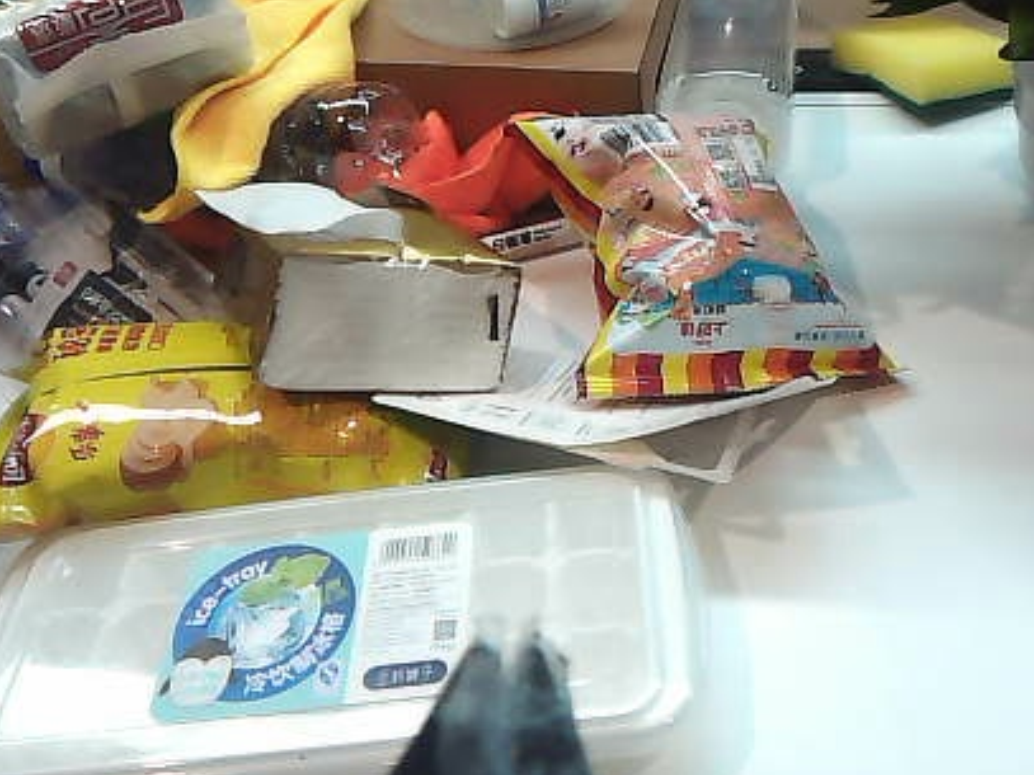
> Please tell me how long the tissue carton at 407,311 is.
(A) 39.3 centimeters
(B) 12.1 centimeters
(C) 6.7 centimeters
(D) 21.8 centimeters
B
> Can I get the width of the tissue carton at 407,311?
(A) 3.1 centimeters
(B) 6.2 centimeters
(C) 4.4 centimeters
B
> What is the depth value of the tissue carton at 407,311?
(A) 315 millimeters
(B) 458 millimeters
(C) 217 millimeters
B
